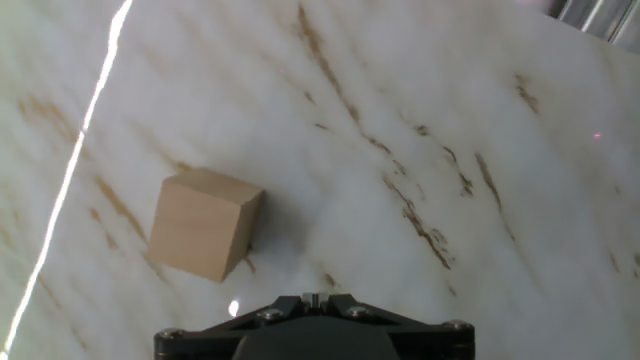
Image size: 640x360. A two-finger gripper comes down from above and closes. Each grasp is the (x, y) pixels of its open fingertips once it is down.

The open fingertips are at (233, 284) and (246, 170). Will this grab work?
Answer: Yes

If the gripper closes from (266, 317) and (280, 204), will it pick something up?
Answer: No

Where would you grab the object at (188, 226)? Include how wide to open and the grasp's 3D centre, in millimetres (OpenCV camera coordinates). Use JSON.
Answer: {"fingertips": [[154, 200], [267, 239]], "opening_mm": 89, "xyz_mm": [-82, 32, 329]}

